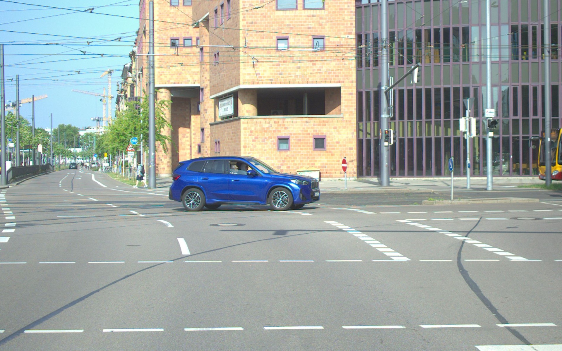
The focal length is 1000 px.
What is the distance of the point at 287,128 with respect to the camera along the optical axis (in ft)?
220

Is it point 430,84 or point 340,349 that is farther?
point 430,84

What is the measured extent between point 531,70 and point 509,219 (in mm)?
40671

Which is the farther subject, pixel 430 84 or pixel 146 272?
pixel 430 84

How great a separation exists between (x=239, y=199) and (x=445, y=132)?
133ft

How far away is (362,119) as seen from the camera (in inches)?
2628

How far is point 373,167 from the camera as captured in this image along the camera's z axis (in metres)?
67.2

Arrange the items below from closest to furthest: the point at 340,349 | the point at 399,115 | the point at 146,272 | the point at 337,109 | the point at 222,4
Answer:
the point at 340,349 < the point at 146,272 < the point at 399,115 < the point at 337,109 < the point at 222,4

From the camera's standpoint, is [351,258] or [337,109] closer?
[351,258]

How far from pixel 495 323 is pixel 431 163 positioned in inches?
2207

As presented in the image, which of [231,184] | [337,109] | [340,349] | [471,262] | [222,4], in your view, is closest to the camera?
[340,349]

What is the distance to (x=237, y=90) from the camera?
70.9 metres

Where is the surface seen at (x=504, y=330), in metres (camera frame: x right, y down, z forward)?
(2.02, 1.41, 8.99)

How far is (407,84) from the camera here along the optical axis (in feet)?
215

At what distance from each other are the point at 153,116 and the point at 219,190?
43.3m

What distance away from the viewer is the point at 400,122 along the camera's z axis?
2596 inches

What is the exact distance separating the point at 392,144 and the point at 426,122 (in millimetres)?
7147

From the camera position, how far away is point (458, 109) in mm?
64253

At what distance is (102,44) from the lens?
33695 millimetres

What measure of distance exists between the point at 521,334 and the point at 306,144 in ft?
192

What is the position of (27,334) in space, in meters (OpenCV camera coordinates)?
(-2.18, 1.40, 8.70)

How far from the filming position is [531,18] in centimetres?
6305

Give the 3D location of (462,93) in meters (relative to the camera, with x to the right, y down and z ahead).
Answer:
(11.76, -4.99, 64.19)
